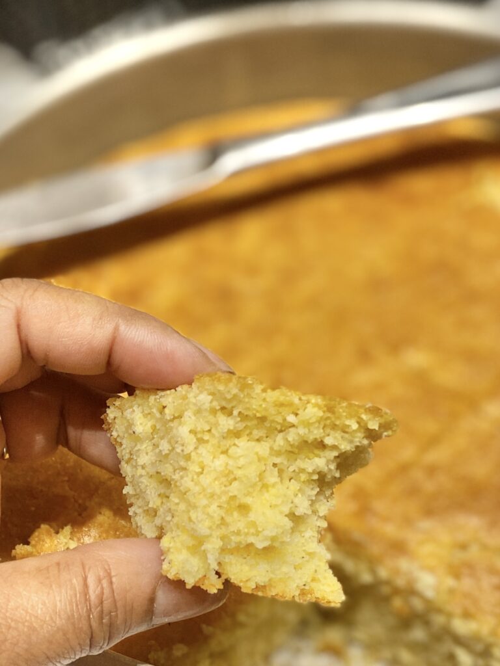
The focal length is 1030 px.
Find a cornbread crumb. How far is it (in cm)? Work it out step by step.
Location: (241, 479)
Opposite edges: (112, 441), (331, 505)
Apparent size = √((331 - 112)² + (505 - 441)²) = 228 px
True size ≈ 4.8 cm
Distance from the camera = focal length · true size / apparent size = 1030 · 4.8 / 228 = 21.7 cm
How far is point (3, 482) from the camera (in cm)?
24.4
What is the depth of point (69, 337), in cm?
22.9
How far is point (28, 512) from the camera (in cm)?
24.6
